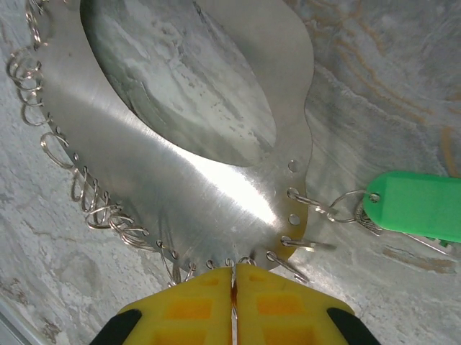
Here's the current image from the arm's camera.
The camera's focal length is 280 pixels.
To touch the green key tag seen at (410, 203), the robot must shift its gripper 6.3 cm to the right, 2.0 cm up and 1.5 cm forward.
